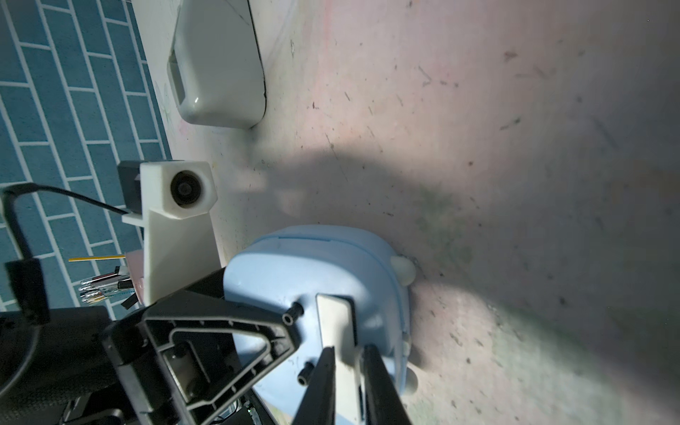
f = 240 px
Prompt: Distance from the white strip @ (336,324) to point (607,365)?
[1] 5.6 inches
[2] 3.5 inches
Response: 2

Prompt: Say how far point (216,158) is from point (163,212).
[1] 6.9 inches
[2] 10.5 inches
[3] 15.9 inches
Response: 1

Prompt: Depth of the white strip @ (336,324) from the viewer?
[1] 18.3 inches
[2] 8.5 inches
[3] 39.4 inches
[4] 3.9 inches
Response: 4

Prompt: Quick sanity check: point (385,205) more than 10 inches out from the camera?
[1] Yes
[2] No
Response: 2

